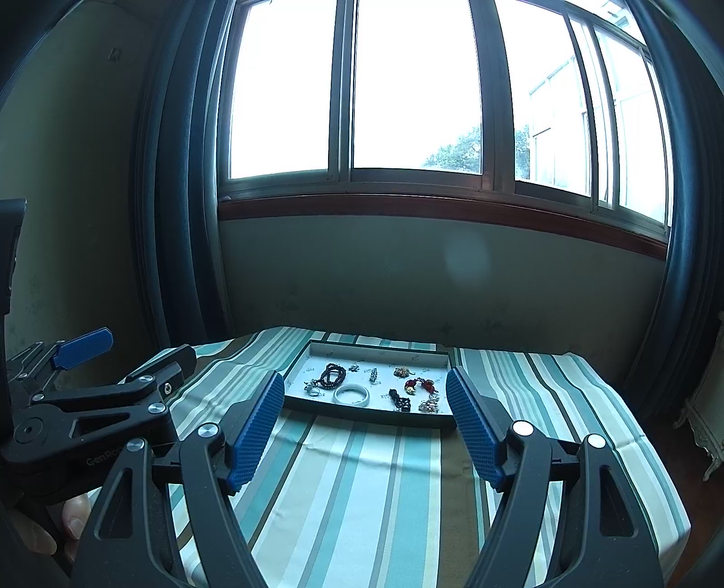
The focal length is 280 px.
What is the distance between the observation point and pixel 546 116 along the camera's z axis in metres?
0.730

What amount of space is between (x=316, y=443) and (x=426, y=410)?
0.199 meters

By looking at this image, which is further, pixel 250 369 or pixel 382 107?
pixel 382 107

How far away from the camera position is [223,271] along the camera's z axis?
100.0 centimetres

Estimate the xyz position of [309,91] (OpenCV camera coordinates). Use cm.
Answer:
(-22.2, -82.6, 82.3)

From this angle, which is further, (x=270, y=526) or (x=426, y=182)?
(x=426, y=182)

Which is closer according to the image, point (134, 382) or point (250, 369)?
point (134, 382)

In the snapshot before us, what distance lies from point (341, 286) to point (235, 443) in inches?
35.54

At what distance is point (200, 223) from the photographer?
0.848m

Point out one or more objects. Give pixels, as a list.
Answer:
- bangle (352, 395)
- white cabinet (706, 415)

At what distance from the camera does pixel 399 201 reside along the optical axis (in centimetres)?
81.9

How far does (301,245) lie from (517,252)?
0.741 metres

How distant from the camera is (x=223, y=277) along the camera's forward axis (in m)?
0.998

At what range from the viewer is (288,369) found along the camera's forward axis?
525 millimetres

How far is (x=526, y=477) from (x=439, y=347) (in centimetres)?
67.9

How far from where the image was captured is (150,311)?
0.782 metres

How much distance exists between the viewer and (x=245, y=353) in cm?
66.7

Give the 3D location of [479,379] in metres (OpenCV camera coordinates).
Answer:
(0.253, 0.168, 0.570)
